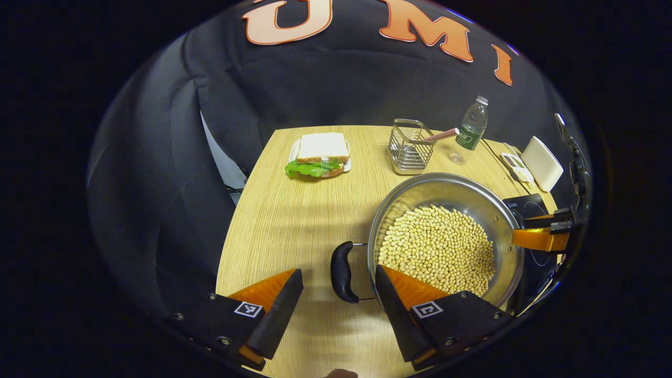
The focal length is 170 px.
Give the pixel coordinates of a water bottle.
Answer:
(471, 128)

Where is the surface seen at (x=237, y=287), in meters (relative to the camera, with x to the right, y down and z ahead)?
(-0.155, 0.172, 0.189)

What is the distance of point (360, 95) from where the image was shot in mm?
446

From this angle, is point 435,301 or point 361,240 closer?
point 435,301

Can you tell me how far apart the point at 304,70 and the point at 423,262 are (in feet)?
1.941

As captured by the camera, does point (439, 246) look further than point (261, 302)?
Yes

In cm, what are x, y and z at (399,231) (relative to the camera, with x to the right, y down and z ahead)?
(9.7, 6.9, 23.4)

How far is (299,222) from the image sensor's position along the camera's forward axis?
0.910ft

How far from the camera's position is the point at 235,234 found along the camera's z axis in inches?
10.16

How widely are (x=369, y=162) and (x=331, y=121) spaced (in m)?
0.265

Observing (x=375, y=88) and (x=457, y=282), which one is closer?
(x=457, y=282)

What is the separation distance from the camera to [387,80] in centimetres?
39.6

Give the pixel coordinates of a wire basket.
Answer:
(410, 147)

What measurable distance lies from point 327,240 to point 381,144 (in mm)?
326

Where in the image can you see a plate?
(295, 151)

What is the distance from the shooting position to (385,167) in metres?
0.366

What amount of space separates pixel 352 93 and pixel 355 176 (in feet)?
1.076

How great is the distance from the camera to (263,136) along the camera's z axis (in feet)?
1.904

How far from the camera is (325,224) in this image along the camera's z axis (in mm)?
273

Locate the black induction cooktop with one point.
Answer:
(527,206)

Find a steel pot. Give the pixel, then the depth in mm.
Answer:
[446,189], 239 mm

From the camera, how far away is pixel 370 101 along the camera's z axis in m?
0.462
